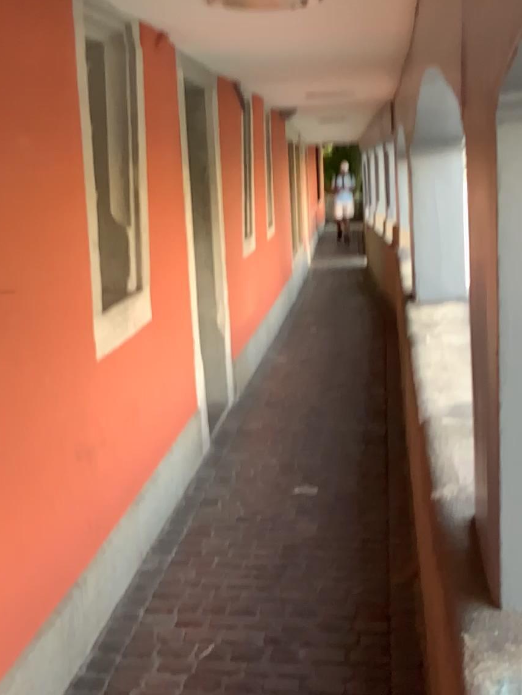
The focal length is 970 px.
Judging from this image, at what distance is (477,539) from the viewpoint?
1.92 metres

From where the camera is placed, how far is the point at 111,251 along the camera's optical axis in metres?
3.40

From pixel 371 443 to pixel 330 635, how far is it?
2.08m

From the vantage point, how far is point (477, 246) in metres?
1.66

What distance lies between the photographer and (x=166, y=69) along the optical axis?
424cm

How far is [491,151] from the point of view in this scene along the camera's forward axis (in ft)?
5.12

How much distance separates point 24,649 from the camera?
2.37 meters

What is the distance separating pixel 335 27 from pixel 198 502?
209 cm

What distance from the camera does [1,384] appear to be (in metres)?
2.31

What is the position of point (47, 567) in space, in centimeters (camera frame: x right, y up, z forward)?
(-58, -59, 256)

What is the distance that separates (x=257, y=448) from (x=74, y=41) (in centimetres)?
244

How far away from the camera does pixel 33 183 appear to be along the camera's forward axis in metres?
2.57

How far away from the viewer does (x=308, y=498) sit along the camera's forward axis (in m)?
4.11

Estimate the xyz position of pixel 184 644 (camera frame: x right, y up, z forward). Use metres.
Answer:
(-0.23, -0.89, 2.84)

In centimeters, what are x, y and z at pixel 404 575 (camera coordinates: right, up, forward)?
(48, -77, 325)
